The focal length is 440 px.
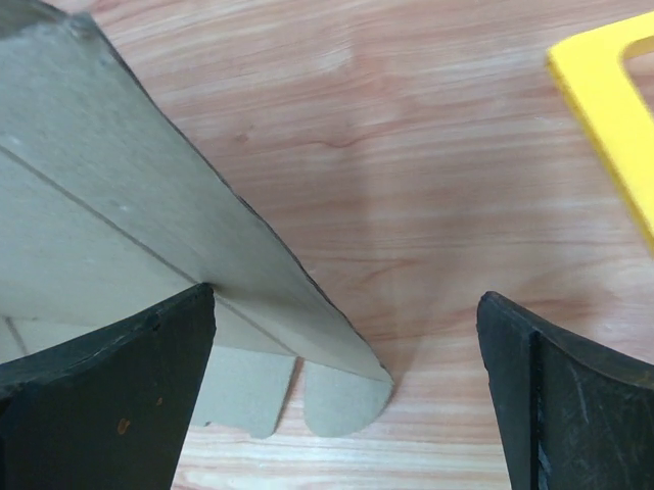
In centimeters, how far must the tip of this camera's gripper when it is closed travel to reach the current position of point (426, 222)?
7.1

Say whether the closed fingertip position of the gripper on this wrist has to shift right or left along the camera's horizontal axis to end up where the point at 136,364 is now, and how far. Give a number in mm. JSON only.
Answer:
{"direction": "left", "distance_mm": 48}

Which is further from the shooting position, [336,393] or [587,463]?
[336,393]

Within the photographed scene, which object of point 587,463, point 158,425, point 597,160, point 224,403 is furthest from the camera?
point 224,403

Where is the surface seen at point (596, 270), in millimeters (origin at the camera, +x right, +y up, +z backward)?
(111, -10, -171)

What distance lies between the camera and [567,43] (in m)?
0.17

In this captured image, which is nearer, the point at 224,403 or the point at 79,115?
the point at 79,115

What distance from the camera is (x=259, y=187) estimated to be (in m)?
0.24

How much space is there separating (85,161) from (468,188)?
150mm

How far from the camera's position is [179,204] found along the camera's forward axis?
4.19 inches

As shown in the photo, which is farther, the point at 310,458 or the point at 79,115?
the point at 310,458

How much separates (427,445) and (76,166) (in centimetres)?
17.5

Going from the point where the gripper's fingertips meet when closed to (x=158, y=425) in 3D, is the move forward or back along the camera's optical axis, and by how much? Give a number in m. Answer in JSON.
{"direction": "back", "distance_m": 0.039}

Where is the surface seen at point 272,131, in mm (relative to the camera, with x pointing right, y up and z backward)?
(-29, 61, -238)

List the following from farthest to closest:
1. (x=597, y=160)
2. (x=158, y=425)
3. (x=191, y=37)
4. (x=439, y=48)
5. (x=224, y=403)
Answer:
(x=191, y=37)
(x=224, y=403)
(x=439, y=48)
(x=597, y=160)
(x=158, y=425)

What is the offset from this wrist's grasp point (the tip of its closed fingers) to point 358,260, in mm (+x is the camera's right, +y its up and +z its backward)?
(9, 9, -65)

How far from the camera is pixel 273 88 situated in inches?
9.43

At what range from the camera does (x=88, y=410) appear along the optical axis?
0.275 ft

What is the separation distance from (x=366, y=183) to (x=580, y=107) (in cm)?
9.8

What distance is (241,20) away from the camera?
9.88 inches

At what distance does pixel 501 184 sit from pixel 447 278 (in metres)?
0.05

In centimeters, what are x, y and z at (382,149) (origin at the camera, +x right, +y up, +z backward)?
(2.8, 4.7, -21.2)

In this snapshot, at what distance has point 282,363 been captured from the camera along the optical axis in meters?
0.23

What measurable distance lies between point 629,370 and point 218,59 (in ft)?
0.83

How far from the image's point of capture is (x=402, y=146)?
8.18 inches

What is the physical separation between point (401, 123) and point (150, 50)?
0.562ft

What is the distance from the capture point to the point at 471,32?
19.7 cm
